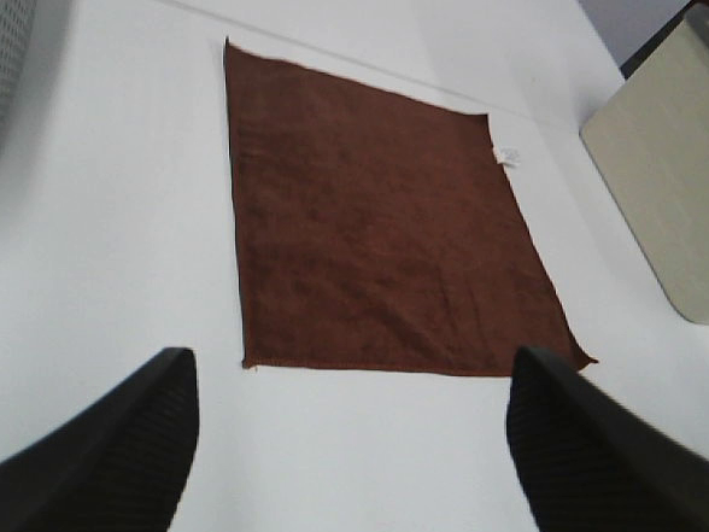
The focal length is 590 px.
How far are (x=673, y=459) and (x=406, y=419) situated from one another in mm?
371

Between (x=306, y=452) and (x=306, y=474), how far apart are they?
0.044 feet

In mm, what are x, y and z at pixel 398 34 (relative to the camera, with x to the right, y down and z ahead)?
(55, -291, 736)

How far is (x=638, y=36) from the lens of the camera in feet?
4.27

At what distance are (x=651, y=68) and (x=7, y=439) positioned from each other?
75.1cm

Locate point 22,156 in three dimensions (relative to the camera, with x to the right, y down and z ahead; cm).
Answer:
(-22.5, -7.5, 40.3)

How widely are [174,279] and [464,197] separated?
12.89 inches

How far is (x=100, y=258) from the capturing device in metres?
0.39

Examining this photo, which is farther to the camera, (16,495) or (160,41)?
(160,41)

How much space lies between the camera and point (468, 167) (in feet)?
2.13

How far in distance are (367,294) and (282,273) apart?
0.07 meters

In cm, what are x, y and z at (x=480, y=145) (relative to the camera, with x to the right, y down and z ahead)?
(14.7, -14.0, 68.7)

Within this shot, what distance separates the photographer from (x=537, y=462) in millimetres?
108

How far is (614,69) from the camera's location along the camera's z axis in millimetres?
1026

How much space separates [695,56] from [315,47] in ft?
1.41

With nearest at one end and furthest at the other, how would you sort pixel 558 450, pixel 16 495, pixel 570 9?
pixel 16 495 → pixel 558 450 → pixel 570 9

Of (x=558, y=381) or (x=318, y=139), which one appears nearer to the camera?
(x=558, y=381)

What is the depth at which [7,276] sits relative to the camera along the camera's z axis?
358mm

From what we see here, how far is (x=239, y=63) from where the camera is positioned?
0.56 metres

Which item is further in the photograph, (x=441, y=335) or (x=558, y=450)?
(x=441, y=335)

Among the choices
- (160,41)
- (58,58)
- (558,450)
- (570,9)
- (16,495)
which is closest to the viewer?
(16,495)

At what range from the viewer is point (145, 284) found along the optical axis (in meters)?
0.40

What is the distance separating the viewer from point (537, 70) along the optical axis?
873 mm
